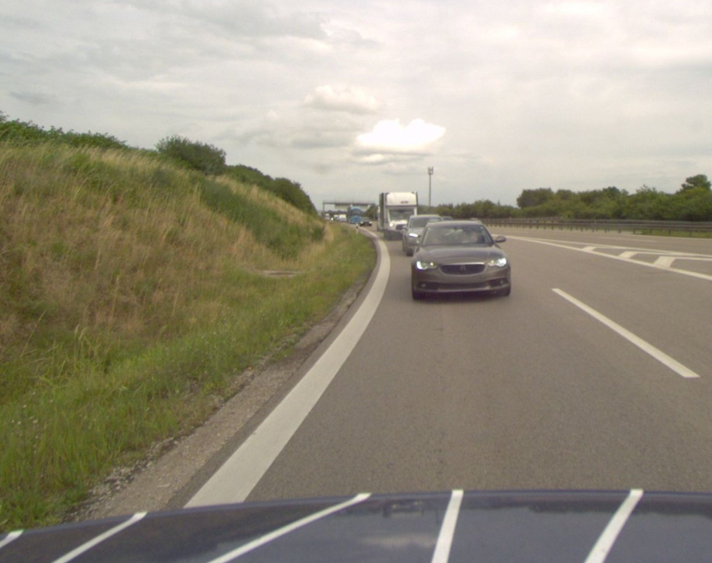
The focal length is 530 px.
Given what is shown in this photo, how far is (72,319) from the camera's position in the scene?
31.0ft

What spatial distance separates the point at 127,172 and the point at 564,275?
15.5 metres

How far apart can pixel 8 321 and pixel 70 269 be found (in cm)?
249

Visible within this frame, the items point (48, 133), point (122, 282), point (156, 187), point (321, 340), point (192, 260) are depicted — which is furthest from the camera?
point (48, 133)

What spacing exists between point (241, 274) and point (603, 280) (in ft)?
31.5

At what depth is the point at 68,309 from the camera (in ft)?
32.0

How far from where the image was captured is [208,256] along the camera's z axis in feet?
54.8

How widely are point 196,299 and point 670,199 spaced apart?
209 feet

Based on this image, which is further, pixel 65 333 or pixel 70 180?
pixel 70 180

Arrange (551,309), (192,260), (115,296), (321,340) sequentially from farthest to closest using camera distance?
(192,260), (115,296), (551,309), (321,340)

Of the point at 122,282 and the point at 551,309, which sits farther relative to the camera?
the point at 122,282

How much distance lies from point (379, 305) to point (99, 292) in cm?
507

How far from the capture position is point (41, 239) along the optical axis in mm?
11570

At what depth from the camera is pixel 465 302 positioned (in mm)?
9925

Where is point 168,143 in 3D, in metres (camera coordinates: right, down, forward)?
(-20.09, -15.75, 63.78)

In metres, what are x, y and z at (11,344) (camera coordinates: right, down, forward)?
(-4.47, 0.77, 8.35)

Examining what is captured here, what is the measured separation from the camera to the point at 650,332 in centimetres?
676

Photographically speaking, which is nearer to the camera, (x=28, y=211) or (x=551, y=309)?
(x=551, y=309)

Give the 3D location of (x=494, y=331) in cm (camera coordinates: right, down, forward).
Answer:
(207, 73, 749)

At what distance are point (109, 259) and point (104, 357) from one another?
4.45 m

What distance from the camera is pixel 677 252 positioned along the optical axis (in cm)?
1749

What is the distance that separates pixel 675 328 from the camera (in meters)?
6.86

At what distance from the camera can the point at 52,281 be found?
10.3 meters
